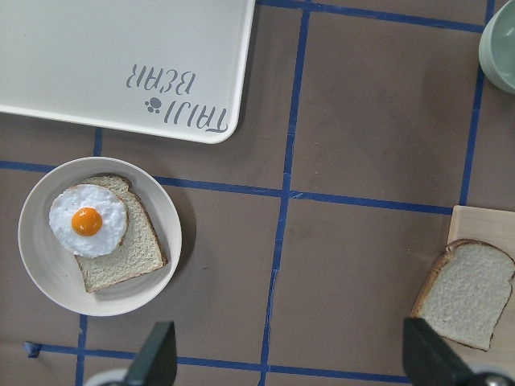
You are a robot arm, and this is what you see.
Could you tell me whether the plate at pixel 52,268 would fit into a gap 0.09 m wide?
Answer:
No
